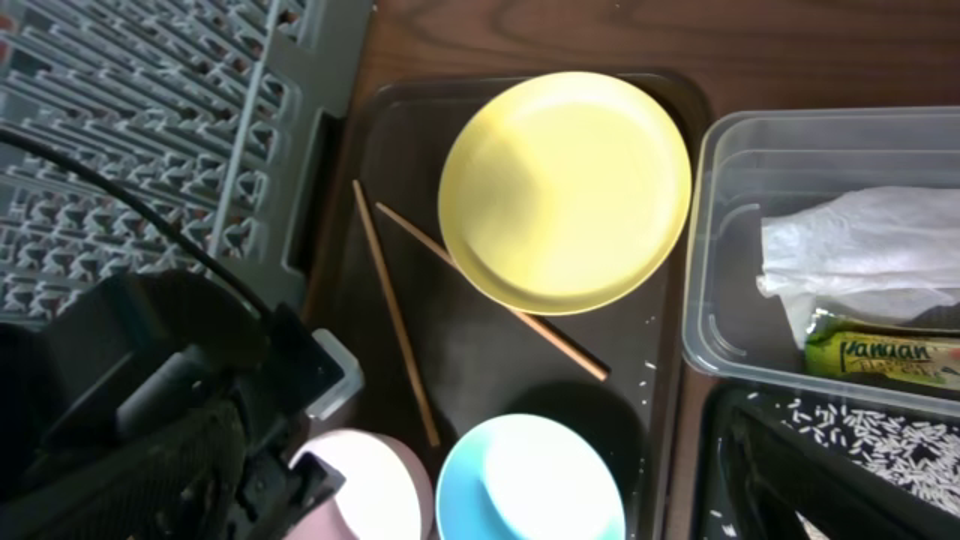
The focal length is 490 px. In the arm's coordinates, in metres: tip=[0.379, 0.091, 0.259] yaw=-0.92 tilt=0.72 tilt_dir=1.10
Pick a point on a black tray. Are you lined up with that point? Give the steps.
Black tray: pixel (495, 369)
Spot straight below the gripper: (614, 393)
Offset right in the image ≈ -0.086 m
Offset up in the image ≈ 0.017 m
Image right, in the arm's axes = (cos(yaw), sin(yaw)) = (cos(-0.92), sin(-0.92)) = (0.606, -0.796)
Image up, in the arm's axes = (-sin(yaw), cos(yaw)) = (0.796, 0.606)
Move = offset right × image right + offset up × image up = -0.086 × (0.606, -0.796) + 0.017 × (0.796, 0.606) = (-0.039, 0.079) m
Goal = tip + move = (0.379, 0.091) + (-0.039, 0.079) = (0.340, 0.170) m
Length of the move = √((-0.039)² + 0.079²) = 0.088 m
Lined up (within 0.02 m)? 0.088 ≥ 0.02, so no
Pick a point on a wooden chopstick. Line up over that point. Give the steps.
Wooden chopstick: pixel (597, 369)
Spot straight below the gripper: (614, 393)
Offset right in the image ≈ -0.010 m
Offset up in the image ≈ 0.016 m
Image right, in the arm's axes = (cos(yaw), sin(yaw)) = (cos(-0.92), sin(-0.92)) = (0.606, -0.796)
Image up, in the arm's axes = (-sin(yaw), cos(yaw)) = (0.796, 0.606)
Move = offset right × image right + offset up × image up = -0.010 × (0.606, -0.796) + 0.016 × (0.796, 0.606) = (0.007, 0.018) m
Goal = tip + move = (0.379, 0.091) + (0.007, 0.018) = (0.386, 0.109) m
Length of the move = √(0.007² + 0.018²) = 0.019 m
Already lined up (within 0.02 m)? 0.019 < 0.02, so yes
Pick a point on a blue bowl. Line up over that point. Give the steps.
Blue bowl: pixel (525, 486)
Spot straight below the gripper: (614, 393)
Offset right in the image ≈ -0.063 m
Offset up in the image ≈ -0.064 m
Image right, in the arm's axes = (cos(yaw), sin(yaw)) = (cos(-0.92), sin(-0.92)) = (0.606, -0.796)
Image up, in the arm's axes = (-sin(yaw), cos(yaw)) = (0.796, 0.606)
Move = offset right × image right + offset up × image up = -0.063 × (0.606, -0.796) + (-0.064) × (0.796, 0.606) = (-0.089, 0.011) m
Goal = tip + move = (0.379, 0.091) + (-0.089, 0.011) = (0.290, 0.102) m
Length of the move = √((-0.089)² + 0.011²) = 0.090 m
Already lined up (within 0.02 m)? 0.090 ≥ 0.02, so no
